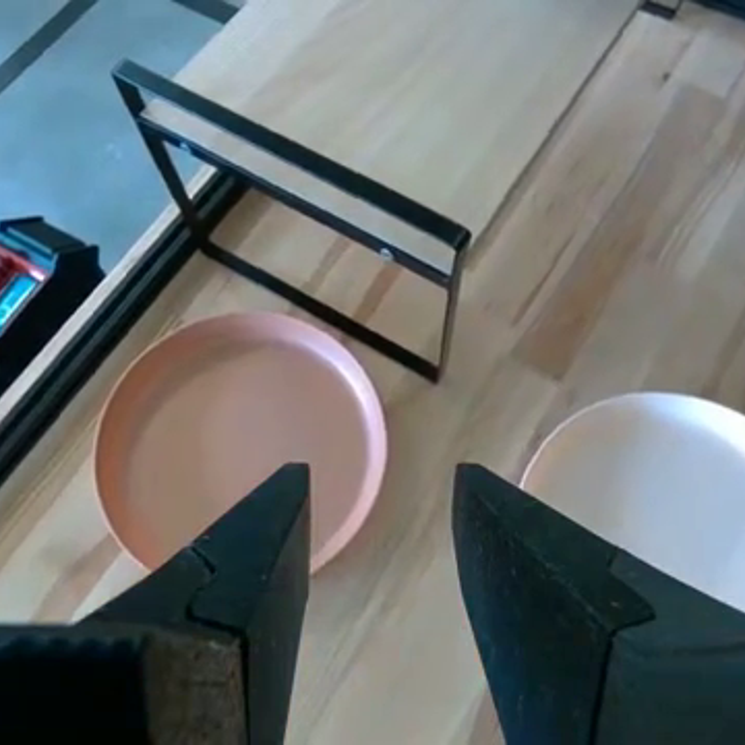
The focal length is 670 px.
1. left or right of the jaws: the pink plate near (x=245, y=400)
left
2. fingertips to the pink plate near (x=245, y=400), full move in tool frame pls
6.8 cm to the left, 11.3 cm down, 32.5 cm forward
